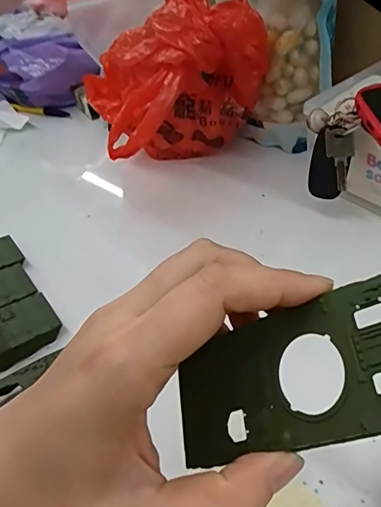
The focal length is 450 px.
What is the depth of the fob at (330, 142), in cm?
38.8
